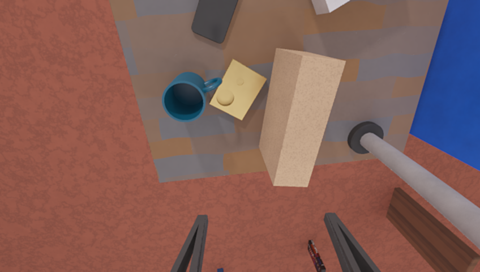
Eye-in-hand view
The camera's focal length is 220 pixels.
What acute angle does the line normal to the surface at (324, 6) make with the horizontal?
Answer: 1°.
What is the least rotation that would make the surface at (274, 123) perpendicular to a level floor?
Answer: 0°.
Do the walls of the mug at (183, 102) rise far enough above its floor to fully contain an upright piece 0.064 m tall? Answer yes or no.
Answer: Yes.
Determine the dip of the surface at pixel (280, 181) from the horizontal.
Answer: 0°.
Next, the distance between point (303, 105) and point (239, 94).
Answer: 0.179 m.
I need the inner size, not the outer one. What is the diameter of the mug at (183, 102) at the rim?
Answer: 0.072 m.
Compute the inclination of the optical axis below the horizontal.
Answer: 64°.
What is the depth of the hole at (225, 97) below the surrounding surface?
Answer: 0.013 m.
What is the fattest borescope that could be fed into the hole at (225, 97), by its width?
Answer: 0.040 m.
